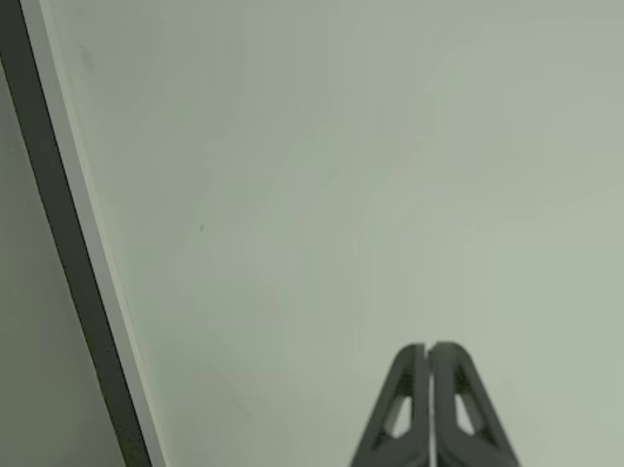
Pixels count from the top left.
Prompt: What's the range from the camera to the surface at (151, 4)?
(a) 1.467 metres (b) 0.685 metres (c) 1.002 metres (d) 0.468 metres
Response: (b) 0.685 metres

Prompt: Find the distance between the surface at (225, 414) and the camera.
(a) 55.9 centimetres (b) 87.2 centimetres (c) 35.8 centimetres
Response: (b) 87.2 centimetres

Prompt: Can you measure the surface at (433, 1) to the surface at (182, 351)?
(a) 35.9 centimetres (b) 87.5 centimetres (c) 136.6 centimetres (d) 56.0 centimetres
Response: (d) 56.0 centimetres

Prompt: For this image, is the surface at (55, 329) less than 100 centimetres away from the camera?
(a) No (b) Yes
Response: (b) Yes

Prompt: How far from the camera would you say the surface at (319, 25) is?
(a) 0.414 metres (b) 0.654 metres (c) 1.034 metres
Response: (b) 0.654 metres

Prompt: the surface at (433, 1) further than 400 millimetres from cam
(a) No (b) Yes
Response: (b) Yes

